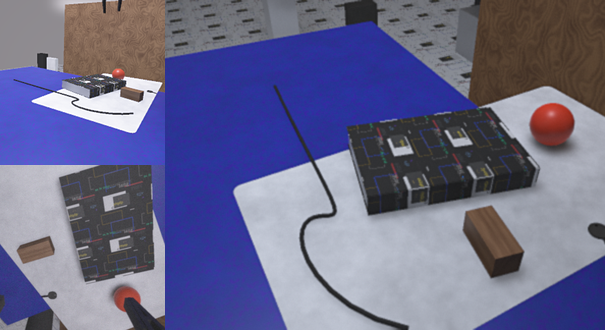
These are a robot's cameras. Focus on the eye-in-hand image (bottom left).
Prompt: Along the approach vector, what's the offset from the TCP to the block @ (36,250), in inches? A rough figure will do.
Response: 11 in.

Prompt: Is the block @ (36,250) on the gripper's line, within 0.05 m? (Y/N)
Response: N.

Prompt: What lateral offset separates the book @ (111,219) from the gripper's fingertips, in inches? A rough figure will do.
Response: 4 in to the right.

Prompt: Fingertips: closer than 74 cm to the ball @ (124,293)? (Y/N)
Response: Y.

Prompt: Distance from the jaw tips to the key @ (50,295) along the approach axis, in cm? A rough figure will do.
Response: 31 cm.

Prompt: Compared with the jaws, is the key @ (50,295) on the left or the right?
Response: Left.

